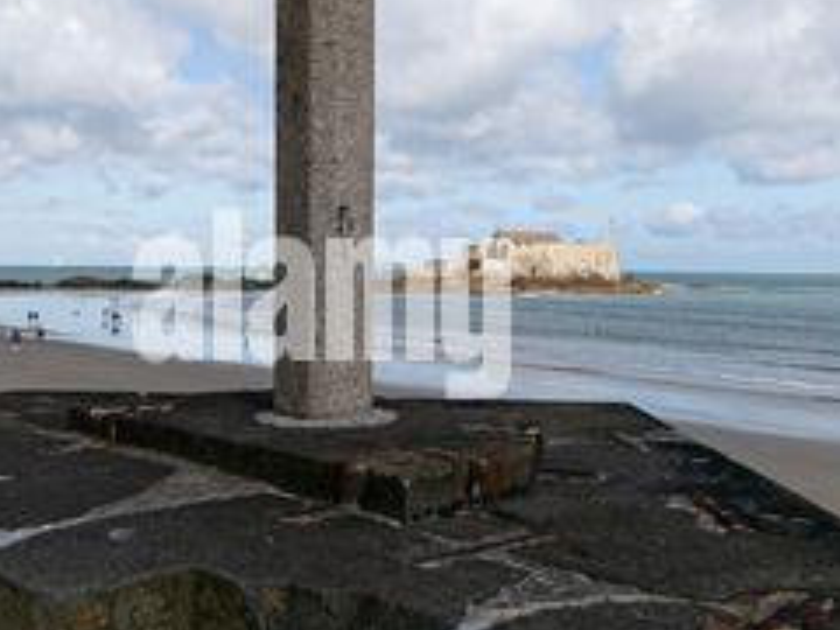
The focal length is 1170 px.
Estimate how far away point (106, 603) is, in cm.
191.3
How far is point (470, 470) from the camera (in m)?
2.56
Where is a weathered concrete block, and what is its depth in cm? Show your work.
Location: (341, 460)
Opposite edges: (71, 421), (537, 467)
Apparent span = √((537 - 71)² + (467 - 421)²) = 468 px
True span ≈ 107.5 cm
Depth = focal length × true span / apparent span = 1170 × 107.5 / 468 = 268.8 cm
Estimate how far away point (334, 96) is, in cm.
315.6
